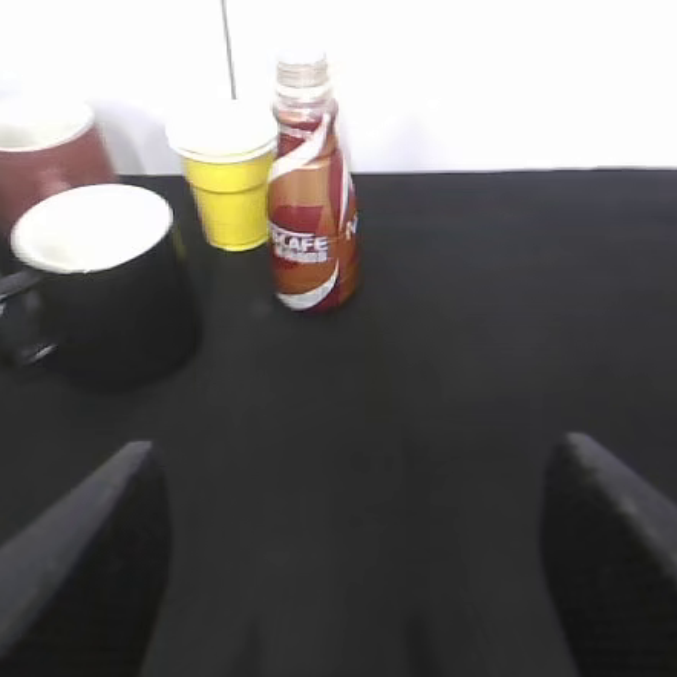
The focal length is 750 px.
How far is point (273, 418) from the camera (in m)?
0.374
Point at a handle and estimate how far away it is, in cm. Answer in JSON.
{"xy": [16, 348], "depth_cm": 37.3}
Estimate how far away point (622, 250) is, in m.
0.470
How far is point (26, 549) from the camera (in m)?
0.080
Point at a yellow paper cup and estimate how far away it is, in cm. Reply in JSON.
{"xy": [233, 198], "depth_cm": 46.6}
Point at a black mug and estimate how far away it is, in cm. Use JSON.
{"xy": [97, 307], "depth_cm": 35.5}
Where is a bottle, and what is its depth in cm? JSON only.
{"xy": [311, 190], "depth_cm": 38.5}
